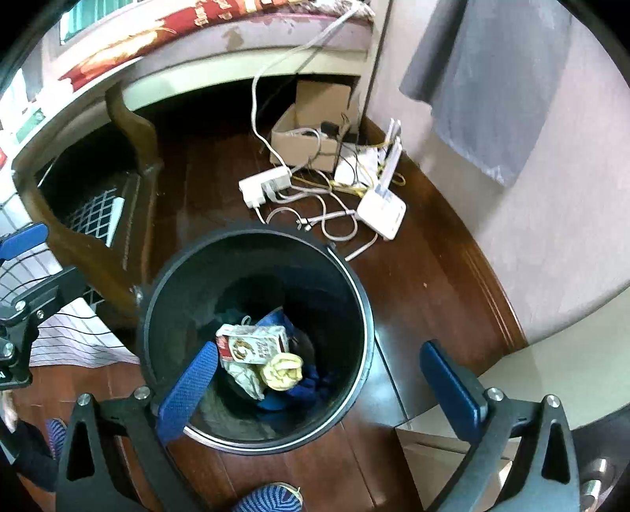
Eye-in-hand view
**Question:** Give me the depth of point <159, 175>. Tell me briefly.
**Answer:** Its depth is about 55.9 cm.

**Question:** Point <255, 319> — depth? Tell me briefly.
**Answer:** 44.6 cm or so.

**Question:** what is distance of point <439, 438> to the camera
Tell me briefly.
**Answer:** 24.2 cm, roughly.

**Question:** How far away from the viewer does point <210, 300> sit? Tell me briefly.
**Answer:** About 33.2 cm from the camera.

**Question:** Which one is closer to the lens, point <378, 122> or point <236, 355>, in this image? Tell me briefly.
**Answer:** I'd say point <236, 355>.

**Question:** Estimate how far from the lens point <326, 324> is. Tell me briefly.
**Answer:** It's roughly 35.4 cm from the lens.

